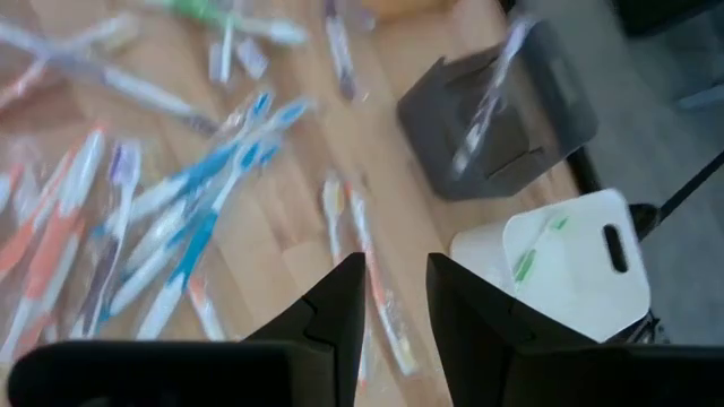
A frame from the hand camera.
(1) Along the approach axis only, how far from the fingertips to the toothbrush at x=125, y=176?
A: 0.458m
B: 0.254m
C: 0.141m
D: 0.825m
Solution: C
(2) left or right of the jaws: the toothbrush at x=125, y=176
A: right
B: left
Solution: B
